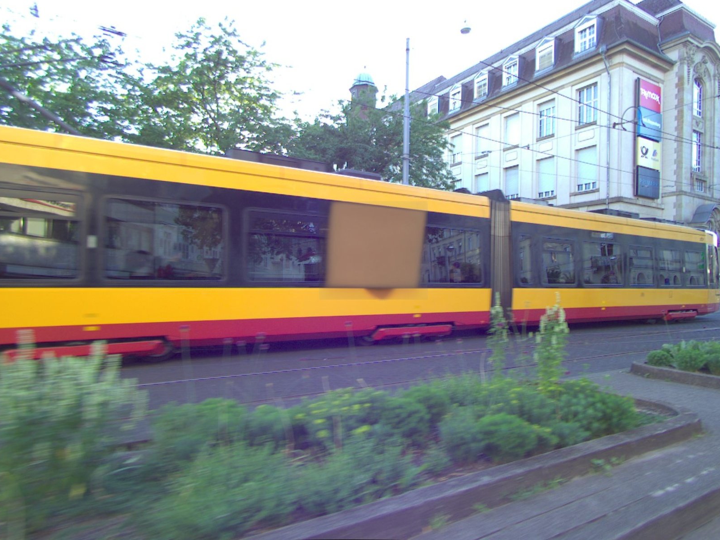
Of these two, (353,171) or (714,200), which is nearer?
(353,171)

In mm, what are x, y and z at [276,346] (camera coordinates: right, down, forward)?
(-1516, 1334, 7976)

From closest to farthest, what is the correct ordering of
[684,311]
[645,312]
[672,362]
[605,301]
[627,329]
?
[672,362]
[627,329]
[605,301]
[645,312]
[684,311]

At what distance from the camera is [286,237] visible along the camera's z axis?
401 inches

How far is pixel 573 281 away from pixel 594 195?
23459mm

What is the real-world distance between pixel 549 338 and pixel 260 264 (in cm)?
469

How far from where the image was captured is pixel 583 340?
31.5 ft

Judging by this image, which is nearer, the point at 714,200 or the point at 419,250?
the point at 419,250

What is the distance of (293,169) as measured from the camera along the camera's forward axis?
793cm

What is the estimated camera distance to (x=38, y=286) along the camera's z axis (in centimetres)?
591

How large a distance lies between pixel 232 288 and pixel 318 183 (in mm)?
2451

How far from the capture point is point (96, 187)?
6.30 metres

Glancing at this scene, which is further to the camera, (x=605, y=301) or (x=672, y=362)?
(x=605, y=301)

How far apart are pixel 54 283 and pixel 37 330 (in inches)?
25.5

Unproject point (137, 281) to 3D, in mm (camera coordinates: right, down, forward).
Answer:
(-3320, 167, 6549)

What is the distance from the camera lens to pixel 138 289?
6.56 metres

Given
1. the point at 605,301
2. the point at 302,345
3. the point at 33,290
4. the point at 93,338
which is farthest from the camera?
the point at 605,301

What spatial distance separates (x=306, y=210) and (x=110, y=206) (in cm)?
310

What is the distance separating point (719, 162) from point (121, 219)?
46.6 metres

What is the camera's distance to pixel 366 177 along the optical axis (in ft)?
28.8

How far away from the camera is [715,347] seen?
6400mm

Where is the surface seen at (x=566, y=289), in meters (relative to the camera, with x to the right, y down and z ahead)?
(5.58, 0.50, 12.12)

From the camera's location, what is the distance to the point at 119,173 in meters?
6.48
